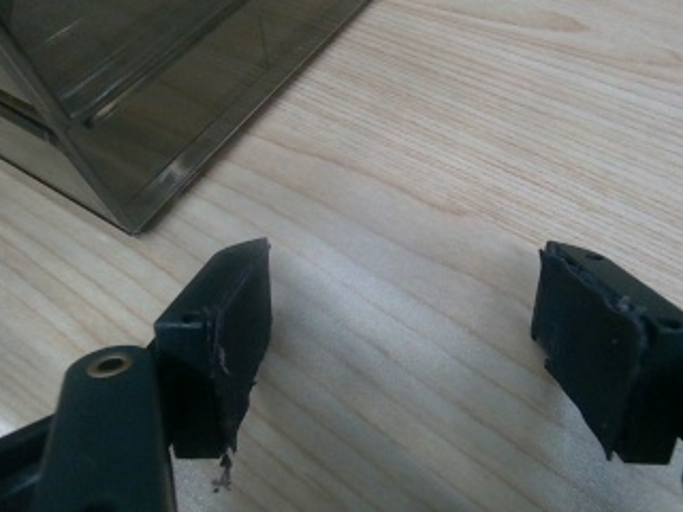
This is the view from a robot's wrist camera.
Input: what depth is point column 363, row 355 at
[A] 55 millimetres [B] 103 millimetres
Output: B
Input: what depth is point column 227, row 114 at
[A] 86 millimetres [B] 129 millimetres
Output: B
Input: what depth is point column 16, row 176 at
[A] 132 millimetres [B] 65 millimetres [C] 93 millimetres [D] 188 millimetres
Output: A
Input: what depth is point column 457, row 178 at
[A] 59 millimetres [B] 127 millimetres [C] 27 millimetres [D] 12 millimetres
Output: B
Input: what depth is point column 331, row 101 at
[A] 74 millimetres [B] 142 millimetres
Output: B
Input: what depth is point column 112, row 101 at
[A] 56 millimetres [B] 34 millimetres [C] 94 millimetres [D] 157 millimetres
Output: C
